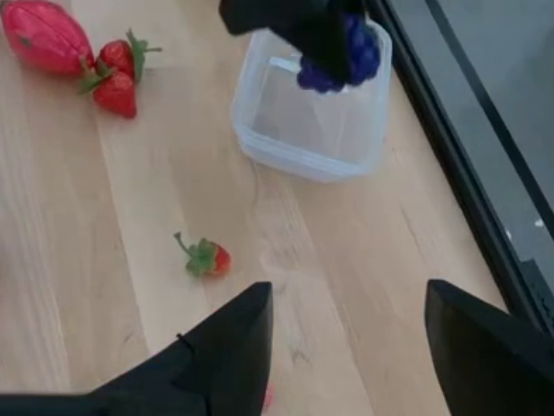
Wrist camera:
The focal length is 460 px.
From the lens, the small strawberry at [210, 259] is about 325 millimetres away.
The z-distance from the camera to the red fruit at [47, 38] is 329 millimetres.
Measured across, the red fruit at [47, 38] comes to 47 millimetres.
